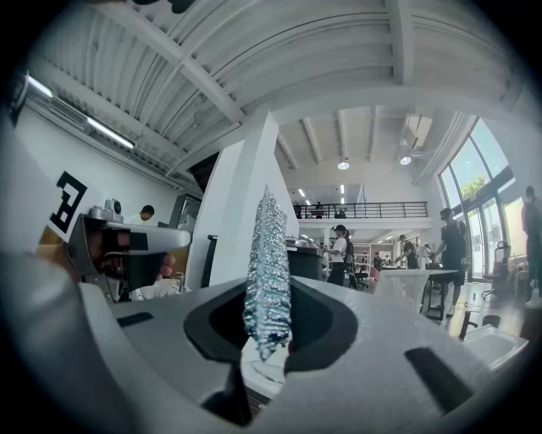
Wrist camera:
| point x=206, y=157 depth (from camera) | 2.09 m |
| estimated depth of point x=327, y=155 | 5.72 m |
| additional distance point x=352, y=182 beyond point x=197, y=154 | 3.49 m |
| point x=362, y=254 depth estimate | 4.92 m |
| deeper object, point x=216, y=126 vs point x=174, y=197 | Point x=174, y=197 |
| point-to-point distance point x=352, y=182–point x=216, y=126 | 6.10 m |
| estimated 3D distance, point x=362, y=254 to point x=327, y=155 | 4.99 m |
